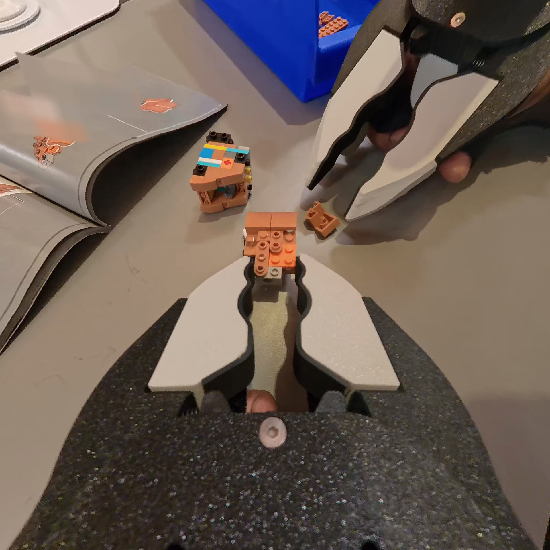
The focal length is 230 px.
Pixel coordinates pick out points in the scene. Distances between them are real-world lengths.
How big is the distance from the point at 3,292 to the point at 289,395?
0.18 meters

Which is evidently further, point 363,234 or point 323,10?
point 323,10

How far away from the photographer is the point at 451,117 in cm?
12.1

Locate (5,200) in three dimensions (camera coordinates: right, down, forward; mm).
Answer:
(-182, -50, 156)

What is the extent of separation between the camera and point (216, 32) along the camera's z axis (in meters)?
0.27

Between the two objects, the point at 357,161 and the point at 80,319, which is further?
the point at 357,161

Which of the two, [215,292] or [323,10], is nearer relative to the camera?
[215,292]

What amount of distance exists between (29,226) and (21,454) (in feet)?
0.43

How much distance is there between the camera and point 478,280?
6.57 inches

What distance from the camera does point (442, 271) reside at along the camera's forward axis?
16.9cm

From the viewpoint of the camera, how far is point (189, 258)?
16.8 centimetres

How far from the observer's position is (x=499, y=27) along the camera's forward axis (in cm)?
10.8

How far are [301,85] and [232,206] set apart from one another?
0.465 feet

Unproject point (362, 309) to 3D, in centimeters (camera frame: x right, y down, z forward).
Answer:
(3.3, 1.3, 8.9)

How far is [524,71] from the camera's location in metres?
0.11

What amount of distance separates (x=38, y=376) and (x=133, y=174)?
157mm

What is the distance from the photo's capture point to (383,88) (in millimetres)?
134

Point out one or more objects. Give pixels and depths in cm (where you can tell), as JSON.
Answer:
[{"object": "blue bin", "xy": [282, 44], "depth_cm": 20.8}, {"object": "open instruction booklet", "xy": [74, 149]}, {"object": "multi-coloured lego build", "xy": [221, 172], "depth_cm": 15.5}]
